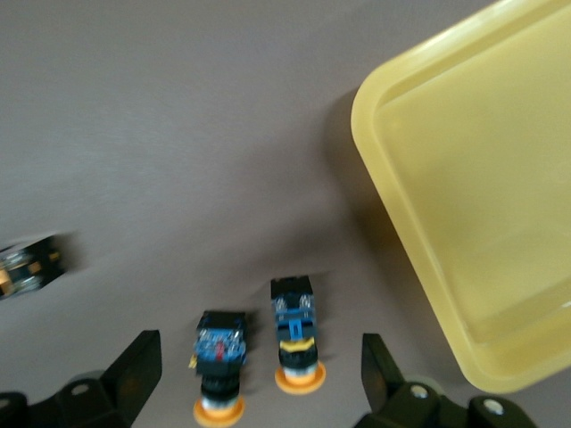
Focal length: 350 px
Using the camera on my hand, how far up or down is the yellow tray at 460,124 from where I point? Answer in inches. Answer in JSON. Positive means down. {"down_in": -4.5}
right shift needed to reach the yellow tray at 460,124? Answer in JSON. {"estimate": true}
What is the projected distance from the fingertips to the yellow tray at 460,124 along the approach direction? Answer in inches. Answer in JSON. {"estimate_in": 3.7}
